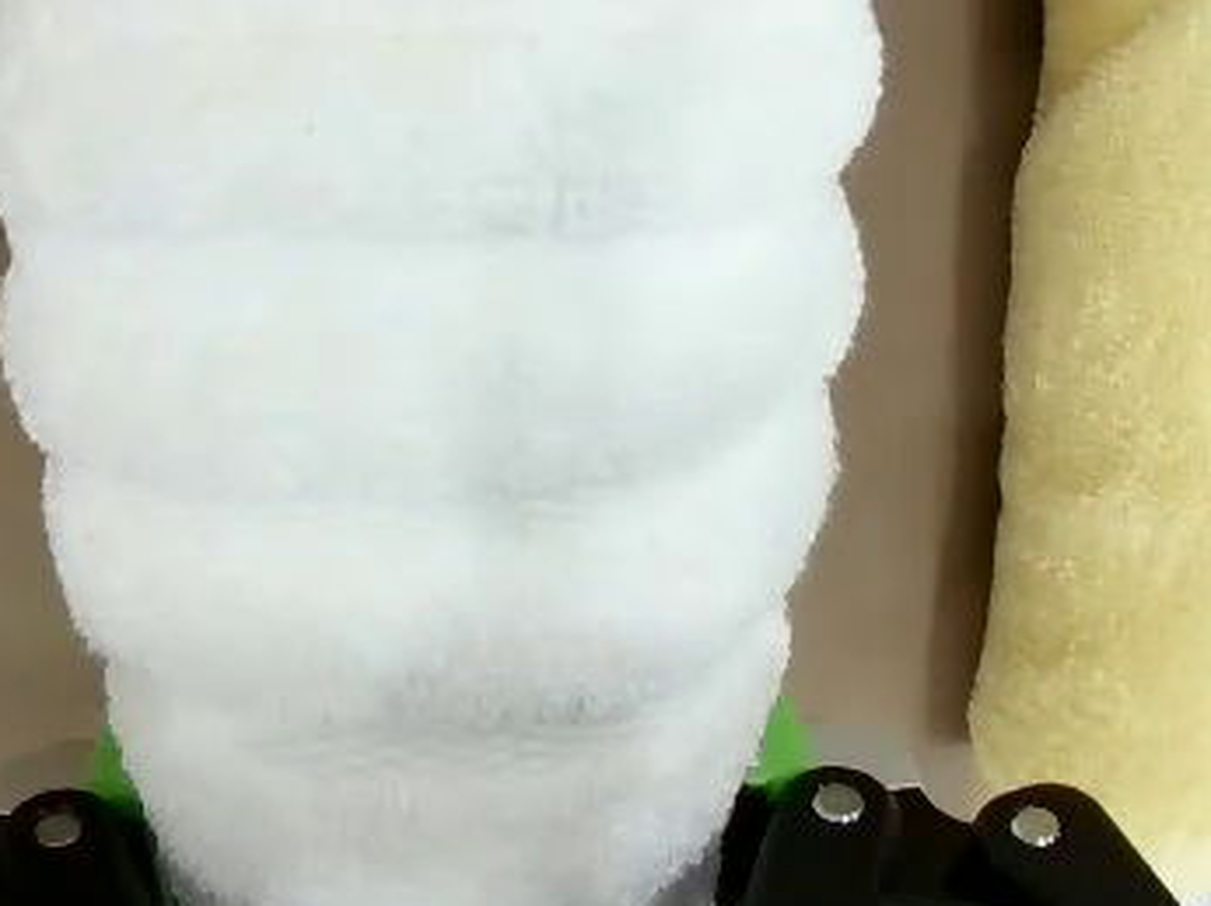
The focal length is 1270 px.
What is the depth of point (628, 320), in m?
0.088
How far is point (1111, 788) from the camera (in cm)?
19.8
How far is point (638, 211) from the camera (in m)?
0.087
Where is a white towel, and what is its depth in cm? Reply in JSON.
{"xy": [432, 316], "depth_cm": 8.6}
